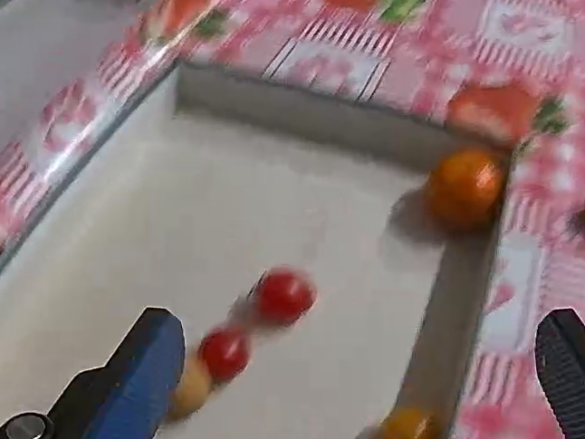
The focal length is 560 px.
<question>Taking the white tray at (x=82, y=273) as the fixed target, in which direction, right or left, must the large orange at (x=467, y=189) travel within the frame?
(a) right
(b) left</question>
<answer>b</answer>
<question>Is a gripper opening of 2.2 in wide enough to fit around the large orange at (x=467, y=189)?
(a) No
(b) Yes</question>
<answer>b</answer>
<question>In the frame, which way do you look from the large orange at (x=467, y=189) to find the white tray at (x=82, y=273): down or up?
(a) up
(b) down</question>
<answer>b</answer>
